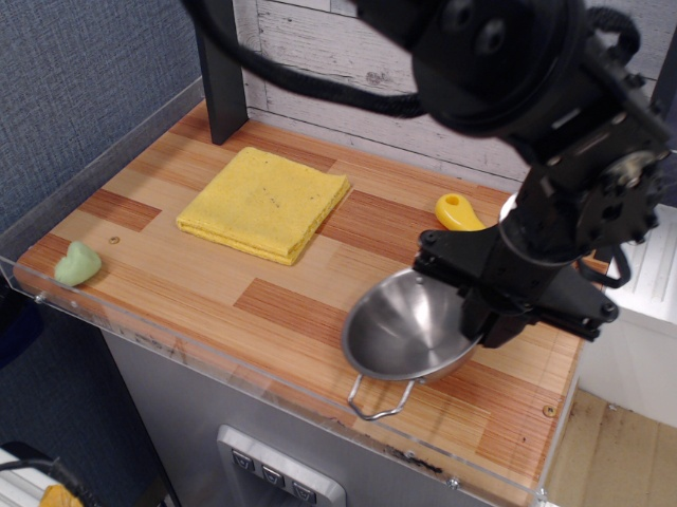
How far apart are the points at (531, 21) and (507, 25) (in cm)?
0.8
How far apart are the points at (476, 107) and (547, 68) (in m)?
0.02
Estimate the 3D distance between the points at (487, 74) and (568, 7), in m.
0.03
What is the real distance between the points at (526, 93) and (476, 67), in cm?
1.6
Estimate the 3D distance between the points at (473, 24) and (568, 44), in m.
0.03
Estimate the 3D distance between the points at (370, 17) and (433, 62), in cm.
2.2
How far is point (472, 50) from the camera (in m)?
0.15
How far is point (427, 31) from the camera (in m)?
0.14
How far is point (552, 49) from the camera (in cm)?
15.5
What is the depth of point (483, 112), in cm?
16.8
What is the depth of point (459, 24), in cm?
14.3
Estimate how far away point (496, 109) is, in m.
0.17
